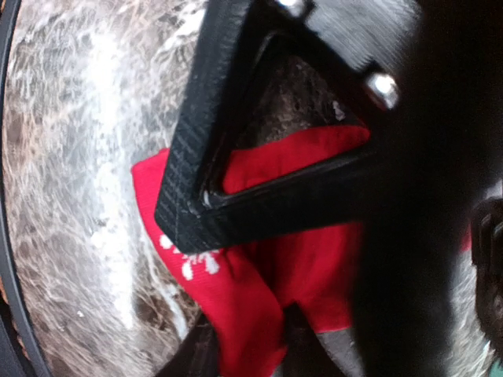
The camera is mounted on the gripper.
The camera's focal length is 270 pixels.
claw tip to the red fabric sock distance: 13 mm.
